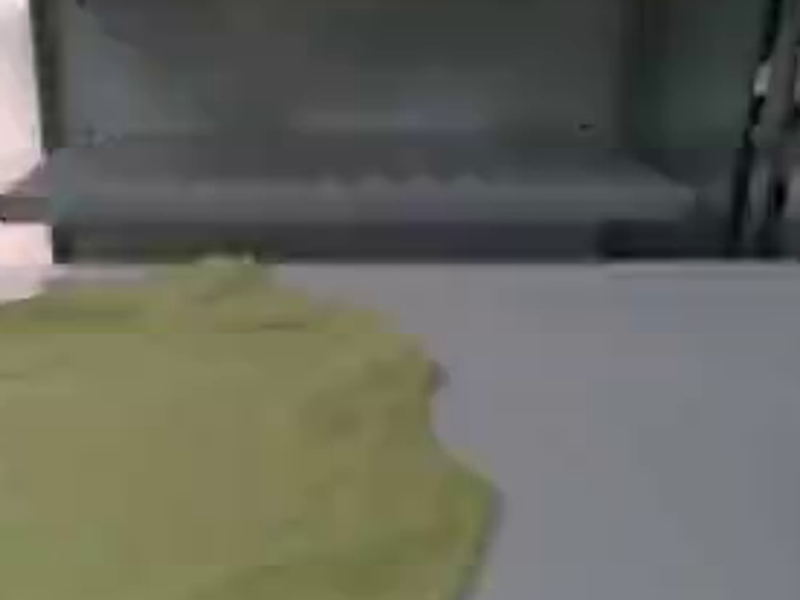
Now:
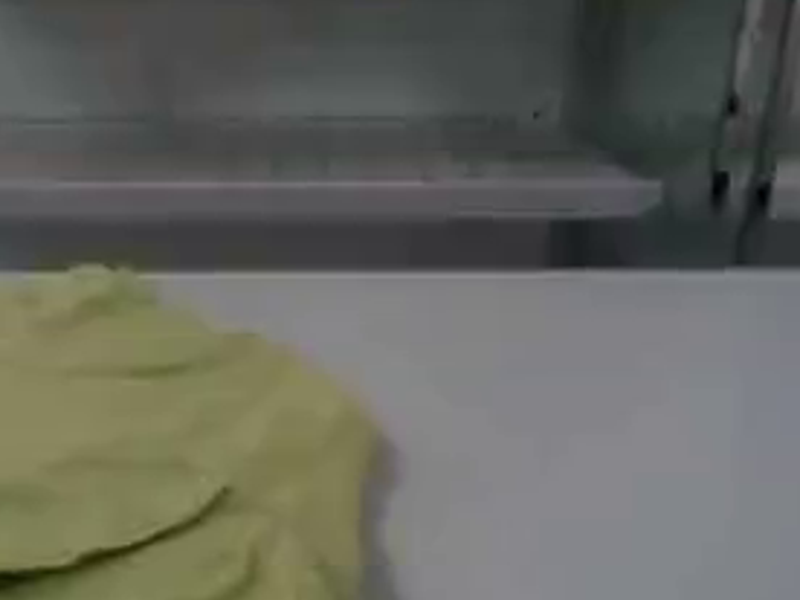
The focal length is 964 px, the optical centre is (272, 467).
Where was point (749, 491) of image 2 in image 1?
[688, 403]
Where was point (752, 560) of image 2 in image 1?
[678, 440]
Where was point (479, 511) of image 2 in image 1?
[504, 412]
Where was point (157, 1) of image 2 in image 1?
[250, 31]
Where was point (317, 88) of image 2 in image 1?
[390, 105]
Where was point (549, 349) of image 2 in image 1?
[565, 316]
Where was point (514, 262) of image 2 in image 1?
[567, 260]
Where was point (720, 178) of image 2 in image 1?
[742, 185]
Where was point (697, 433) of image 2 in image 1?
[661, 370]
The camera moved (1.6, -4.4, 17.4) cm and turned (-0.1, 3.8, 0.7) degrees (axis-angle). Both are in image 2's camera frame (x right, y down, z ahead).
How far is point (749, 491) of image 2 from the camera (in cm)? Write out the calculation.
Match in image 1: (688, 403)
Lens distortion: small
Without the rotation = (688, 403) rotated by (0.1, -3.8, -0.7) degrees = (613, 398)
Shift in x = 613 − 749 = -136 px
Pixels from centre = 613 − 272 = 341 px
Depth = (focal length × move right − pixels from centre × move ahead) ÷ shift = (964 × 1.6 − 341 × 17.4) ÷ (-136) = (1542.4 − 5933.4) ÷ (-136) = -4391 ÷ (-136) = 32.3 cm
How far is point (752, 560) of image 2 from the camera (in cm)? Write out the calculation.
Match in image 1: (678, 440)
Lens distortion: small
Without the rotation = (678, 440) rotated by (0.1, -3.8, -0.7) degrees = (604, 435)
Shift in x = 604 − 752 = -148 px
Pixels from centre = 604 − 272 = 332 px
Depth = (focal length × move right − pixels from centre × move ahead) ÷ shift = (964 × 1.6 − 332 × 17.4) ÷ (-148) = (1542.4 − 5776.8) ÷ (-148) = -4234.4 ÷ (-148) = 28.6 cm
